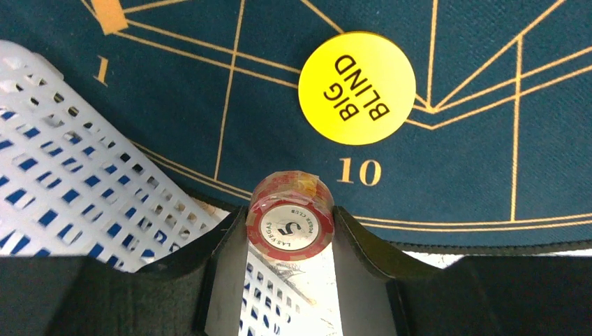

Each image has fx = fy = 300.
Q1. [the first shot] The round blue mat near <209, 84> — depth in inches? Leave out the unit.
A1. 5.9

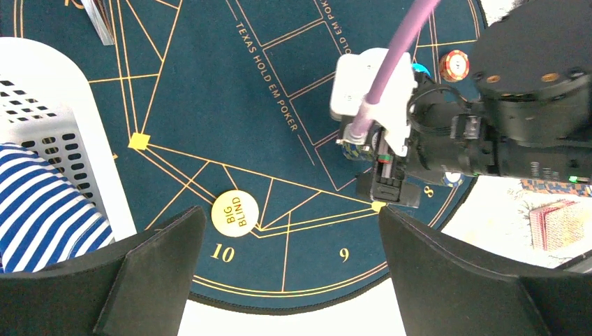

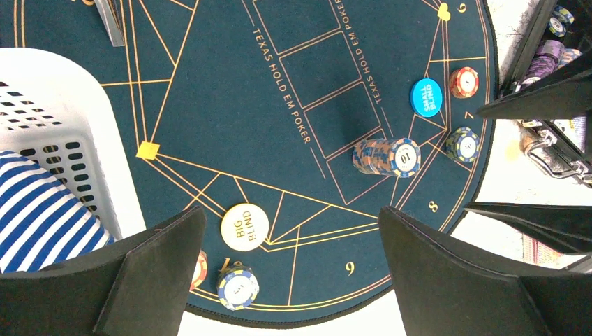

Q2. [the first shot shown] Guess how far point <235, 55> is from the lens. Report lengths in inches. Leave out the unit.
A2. 5.5

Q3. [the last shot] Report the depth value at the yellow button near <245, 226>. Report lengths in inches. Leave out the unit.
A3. 12.4

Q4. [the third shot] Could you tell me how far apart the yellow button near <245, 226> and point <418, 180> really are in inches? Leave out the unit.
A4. 9.4

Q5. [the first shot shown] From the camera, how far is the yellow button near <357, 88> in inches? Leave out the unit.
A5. 5.1

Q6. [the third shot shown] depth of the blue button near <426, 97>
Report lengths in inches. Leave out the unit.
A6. 15.6

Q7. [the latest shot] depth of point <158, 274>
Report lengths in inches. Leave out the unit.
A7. 3.9

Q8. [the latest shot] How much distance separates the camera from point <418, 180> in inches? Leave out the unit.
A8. 15.9

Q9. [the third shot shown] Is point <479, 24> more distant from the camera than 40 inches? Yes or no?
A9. No

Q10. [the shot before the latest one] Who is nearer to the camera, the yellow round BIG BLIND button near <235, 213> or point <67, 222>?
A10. point <67, 222>

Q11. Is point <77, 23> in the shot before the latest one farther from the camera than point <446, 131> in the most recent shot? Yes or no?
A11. No

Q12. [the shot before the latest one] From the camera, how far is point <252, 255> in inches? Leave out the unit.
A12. 13.3

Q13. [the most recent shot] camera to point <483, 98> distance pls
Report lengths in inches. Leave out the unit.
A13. 17.4

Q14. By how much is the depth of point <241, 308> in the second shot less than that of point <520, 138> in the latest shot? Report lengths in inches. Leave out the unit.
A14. 5.8

